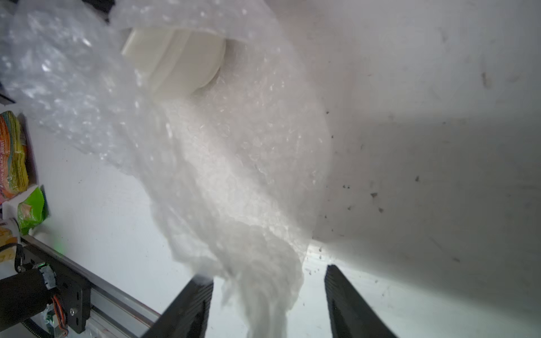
1. What is the projected distance from the fingertips to the bubble wrap at (x=226, y=153) along the approach direction? (in millimeters)
Moving straight along its axis, the tool tip reaches the level of the bubble wrap at (x=226, y=153) after 83 millimeters.
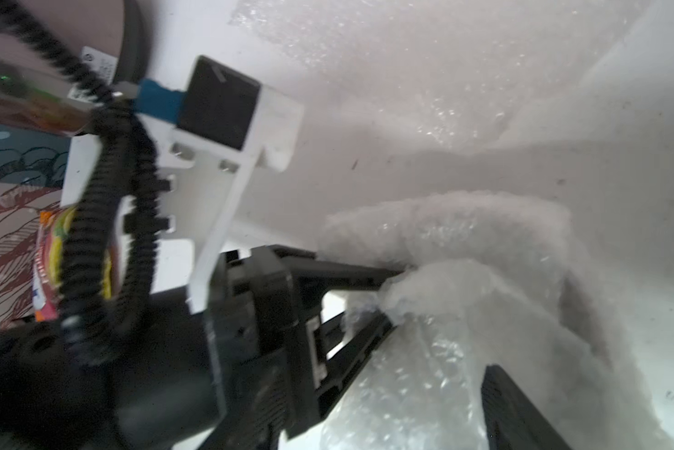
2. What is the projected distance from the fingertips to the bubble wrap at (x=448, y=26) along the approach direction? (in millimeters)
Moving straight along its axis, the tool tip reaches the level of the bubble wrap at (x=448, y=26) after 172 millimeters.
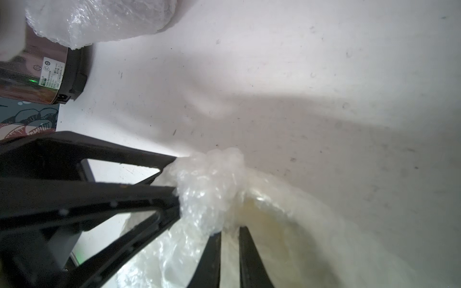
3. What is the projected distance from the fingertips to the bubble wrap at (x=75, y=23) along the approach direction? (in millimeters)
Moving straight along its axis, the tool tip reaches the level of the bubble wrap at (x=75, y=23) after 132 millimeters.
